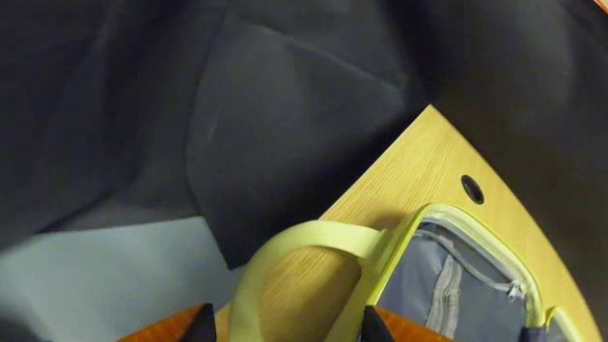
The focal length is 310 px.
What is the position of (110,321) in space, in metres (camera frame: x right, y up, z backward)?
(-0.459, -0.400, -0.538)

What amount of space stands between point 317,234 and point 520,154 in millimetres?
431

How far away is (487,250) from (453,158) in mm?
233

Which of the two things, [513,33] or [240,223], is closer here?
[513,33]

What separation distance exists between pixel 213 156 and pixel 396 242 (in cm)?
47.3

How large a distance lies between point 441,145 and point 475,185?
0.09m

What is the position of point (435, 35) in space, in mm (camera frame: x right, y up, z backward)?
(199, 233, -390)

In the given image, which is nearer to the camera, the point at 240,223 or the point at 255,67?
the point at 255,67

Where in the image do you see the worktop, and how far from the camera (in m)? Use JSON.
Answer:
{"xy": [410, 172], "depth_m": 0.378}

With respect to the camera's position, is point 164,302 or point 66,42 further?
point 164,302

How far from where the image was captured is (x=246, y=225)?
2.331 feet

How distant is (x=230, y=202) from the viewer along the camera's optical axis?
0.67 meters

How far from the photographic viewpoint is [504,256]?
0.836ft

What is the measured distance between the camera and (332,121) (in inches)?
21.79

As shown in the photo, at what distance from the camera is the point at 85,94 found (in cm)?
34.5

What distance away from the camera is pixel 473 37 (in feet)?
1.17

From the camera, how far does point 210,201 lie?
670 mm

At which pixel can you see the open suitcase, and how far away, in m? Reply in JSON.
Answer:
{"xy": [439, 317], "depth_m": 0.213}

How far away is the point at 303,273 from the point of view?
20.1 centimetres
